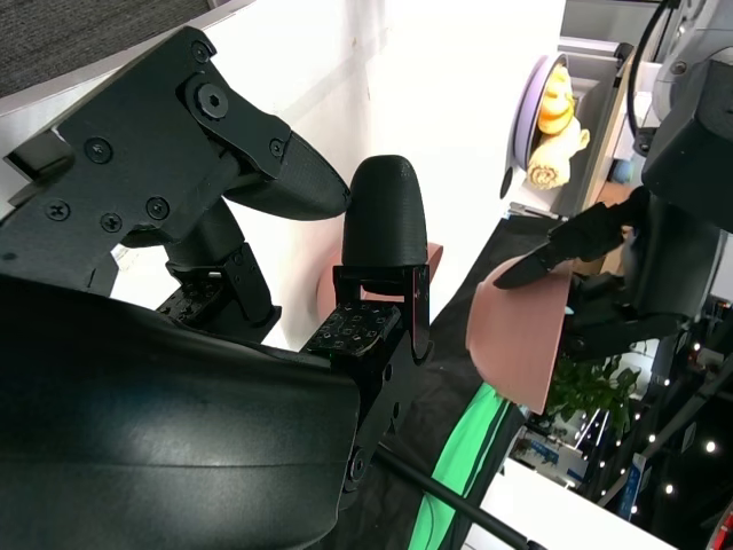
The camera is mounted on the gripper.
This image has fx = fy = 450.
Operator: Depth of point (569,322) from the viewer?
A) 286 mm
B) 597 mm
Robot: A
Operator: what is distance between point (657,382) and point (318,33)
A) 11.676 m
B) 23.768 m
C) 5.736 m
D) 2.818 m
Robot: C
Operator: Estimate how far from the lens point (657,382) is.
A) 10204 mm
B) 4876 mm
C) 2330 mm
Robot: B
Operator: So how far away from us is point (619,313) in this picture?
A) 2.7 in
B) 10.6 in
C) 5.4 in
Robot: B
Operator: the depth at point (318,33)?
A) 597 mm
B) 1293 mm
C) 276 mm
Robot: C
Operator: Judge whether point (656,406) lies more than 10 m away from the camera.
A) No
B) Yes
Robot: A
